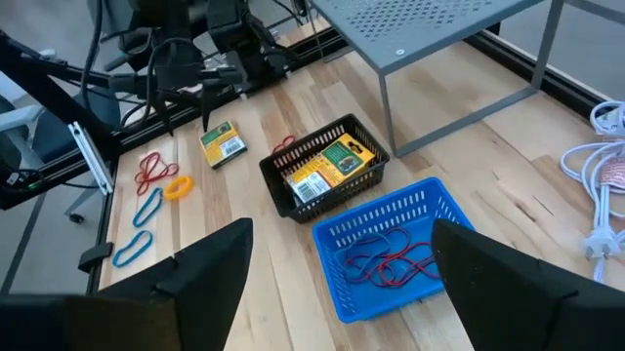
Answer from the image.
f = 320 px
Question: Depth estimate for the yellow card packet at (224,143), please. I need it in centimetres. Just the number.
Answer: 58.4

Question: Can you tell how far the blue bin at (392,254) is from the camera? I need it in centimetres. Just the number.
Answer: 36.8

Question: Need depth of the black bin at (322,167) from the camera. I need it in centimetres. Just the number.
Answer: 44.5

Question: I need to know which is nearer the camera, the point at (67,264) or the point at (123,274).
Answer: point at (123,274)

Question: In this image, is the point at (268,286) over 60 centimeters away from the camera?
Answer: no

